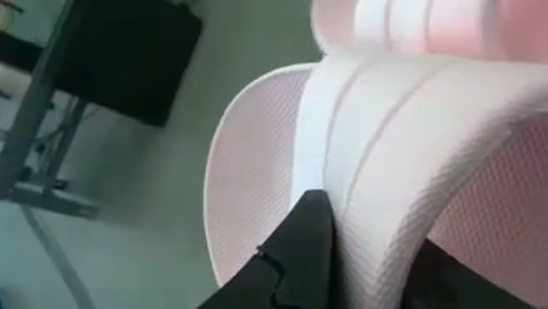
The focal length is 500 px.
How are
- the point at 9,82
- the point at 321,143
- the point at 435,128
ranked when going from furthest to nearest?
the point at 9,82 → the point at 321,143 → the point at 435,128

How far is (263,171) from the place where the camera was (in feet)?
0.530

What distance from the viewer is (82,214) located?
293.9 cm

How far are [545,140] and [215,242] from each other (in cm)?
10.5

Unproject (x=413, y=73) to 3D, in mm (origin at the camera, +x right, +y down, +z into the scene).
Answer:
(28, -16, 99)

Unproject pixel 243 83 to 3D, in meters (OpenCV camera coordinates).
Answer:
(-0.129, -0.303, 2.118)

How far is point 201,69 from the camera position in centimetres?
242.3

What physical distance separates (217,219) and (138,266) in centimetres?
227.6

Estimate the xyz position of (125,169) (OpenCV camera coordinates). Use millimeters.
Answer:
(-801, 80, 2718)

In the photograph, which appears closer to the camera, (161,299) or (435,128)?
(435,128)

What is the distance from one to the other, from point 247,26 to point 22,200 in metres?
1.603

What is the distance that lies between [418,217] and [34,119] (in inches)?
111.37

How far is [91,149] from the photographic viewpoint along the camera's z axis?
313.7 cm

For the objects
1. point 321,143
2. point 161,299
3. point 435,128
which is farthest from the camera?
point 161,299

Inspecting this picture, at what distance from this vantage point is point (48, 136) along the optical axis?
291.8 centimetres

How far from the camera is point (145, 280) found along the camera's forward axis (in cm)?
224.8

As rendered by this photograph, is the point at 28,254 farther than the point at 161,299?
Yes

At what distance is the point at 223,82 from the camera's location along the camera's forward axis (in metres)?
2.246

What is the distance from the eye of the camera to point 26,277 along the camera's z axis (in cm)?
326.1

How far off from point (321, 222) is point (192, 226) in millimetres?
2058

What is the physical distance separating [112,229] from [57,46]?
3.138ft

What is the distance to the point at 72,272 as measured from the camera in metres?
2.809

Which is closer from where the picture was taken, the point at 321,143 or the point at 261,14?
the point at 321,143
